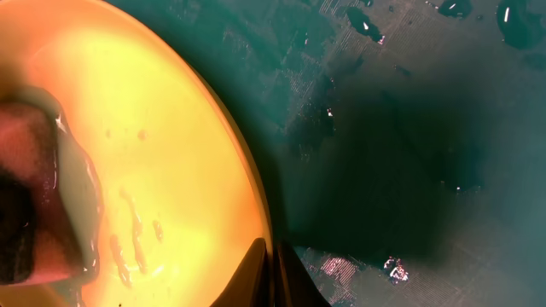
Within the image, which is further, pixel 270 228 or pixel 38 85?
pixel 38 85

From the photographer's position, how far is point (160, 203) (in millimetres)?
122

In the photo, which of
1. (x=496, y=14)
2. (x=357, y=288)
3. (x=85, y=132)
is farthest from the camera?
(x=85, y=132)

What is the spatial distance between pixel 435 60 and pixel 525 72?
0.071 ft

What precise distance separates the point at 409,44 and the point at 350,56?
0.017m

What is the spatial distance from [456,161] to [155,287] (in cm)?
13.7

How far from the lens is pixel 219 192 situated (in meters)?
0.110

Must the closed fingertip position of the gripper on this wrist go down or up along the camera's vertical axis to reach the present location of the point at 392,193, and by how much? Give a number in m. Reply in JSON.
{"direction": "up", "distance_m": 0.022}

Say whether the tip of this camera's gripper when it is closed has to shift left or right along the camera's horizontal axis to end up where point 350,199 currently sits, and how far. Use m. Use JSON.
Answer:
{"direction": "right", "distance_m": 0.027}

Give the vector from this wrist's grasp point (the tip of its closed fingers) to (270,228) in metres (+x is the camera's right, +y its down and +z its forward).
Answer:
(0.000, -0.006, 0.011)

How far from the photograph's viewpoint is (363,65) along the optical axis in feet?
0.280

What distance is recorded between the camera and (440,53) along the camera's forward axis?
78 millimetres

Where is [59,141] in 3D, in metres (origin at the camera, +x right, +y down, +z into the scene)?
(-0.105, -0.006, 0.137)

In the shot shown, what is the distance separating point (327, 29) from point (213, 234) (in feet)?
0.291

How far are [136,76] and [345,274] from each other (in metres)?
0.112

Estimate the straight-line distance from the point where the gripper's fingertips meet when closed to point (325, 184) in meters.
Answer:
0.031

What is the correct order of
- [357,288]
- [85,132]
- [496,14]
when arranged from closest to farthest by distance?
1. [496,14]
2. [357,288]
3. [85,132]

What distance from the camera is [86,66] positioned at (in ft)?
0.397

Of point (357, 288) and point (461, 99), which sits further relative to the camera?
point (357, 288)

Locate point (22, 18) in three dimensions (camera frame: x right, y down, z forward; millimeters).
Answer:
(-110, -59, 122)

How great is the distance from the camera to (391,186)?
8.8 cm

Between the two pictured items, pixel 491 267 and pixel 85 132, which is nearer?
pixel 491 267

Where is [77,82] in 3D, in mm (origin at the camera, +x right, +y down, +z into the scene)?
(-88, -32, 125)

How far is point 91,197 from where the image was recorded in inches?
5.35

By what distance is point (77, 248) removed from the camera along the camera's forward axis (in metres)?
0.146

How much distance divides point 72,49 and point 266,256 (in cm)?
12.2

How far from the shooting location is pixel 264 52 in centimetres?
9.5
